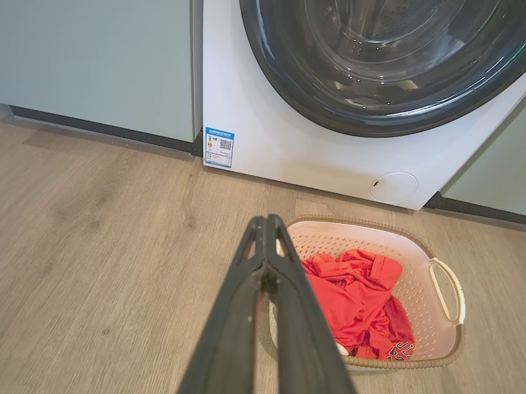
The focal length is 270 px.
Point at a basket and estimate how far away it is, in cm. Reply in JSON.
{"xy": [321, 234], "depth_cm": 52.0}
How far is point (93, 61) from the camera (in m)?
0.536
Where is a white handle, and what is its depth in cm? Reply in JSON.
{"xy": [439, 263], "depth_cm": 45.4}
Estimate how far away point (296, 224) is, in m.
0.482
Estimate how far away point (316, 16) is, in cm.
44.7
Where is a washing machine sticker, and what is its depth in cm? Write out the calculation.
Pixel: (217, 138)
Endpoints: (205, 146), (232, 148)
Span in pixels = sqrt((232 - 205)^2 + (148 - 146)^2) = 27 px
Physical span: about 6.6 cm
Distance from the camera = focal length * physical span / span in pixels = 270 * 6.6 / 27 = 66.0 cm
